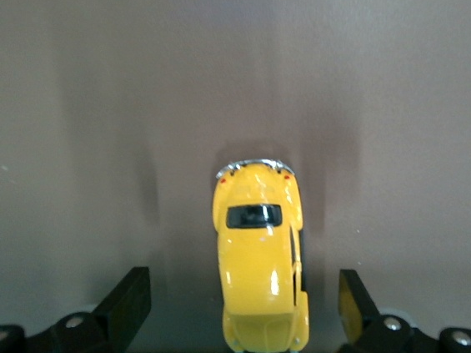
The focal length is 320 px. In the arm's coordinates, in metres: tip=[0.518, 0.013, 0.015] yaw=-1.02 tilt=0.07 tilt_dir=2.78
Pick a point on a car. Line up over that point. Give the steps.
Car: at (261, 266)
Spot straight below the gripper: (247, 276)
Offset right in the picture ≈ 0.008 m
Offset up in the picture ≈ 0.014 m
Picture right, in the arm's axes = (cos(yaw), sin(yaw)) = (cos(-1.02), sin(-1.02)) = (0.523, -0.852)
Picture up, in the arm's axes = (-sin(yaw), cos(yaw)) = (0.852, 0.523)
Move = offset right × picture right + offset up × picture up = 0.008 × (0.523, -0.852) + 0.014 × (0.852, 0.523) = (0.016, 0.001) m
New position = tip + move = (0.518, 0.013) + (0.016, 0.001) = (0.534, 0.014) m
Distance to move = √(0.016² + 0.001²) = 0.016 m
Lined up before moving (within 0.02 m)? 0.016 < 0.02, so yes
